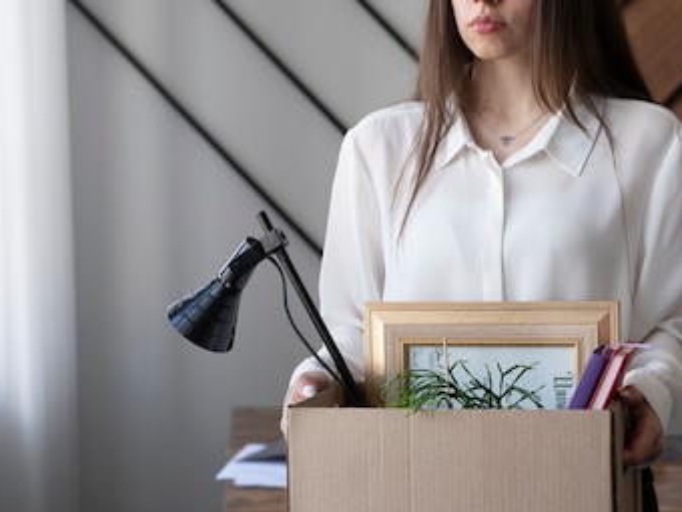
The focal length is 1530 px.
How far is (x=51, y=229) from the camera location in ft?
12.0

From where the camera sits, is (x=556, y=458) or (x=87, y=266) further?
(x=87, y=266)

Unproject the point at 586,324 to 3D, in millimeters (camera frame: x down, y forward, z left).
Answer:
(68, 1522, -245)

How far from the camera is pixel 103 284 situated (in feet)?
14.1

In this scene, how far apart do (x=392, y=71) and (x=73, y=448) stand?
137 cm

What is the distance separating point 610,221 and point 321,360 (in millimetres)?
394

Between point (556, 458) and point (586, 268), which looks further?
point (586, 268)

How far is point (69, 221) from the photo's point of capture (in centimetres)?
381

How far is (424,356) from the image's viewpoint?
5.10 ft

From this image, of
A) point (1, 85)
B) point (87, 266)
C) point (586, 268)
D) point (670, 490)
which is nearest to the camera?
point (586, 268)

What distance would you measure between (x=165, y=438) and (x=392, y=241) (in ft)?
8.74

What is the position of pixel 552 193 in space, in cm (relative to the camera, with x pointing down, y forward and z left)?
(-7, 176, -24)

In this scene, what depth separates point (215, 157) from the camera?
169 inches

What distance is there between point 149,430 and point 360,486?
307 cm

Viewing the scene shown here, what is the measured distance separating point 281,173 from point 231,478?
5.18 feet

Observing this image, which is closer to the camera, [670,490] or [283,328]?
[670,490]

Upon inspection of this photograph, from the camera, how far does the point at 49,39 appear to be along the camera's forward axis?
12.1 feet

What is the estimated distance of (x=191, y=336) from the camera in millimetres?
1541

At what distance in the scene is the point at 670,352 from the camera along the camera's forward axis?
1698 mm

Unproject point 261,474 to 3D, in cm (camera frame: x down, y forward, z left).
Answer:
(41, 289, 15)

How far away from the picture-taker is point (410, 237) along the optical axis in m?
1.79

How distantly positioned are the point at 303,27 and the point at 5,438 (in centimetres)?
145

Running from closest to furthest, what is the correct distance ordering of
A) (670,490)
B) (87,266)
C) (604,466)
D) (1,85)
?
(604,466) < (670,490) < (1,85) < (87,266)
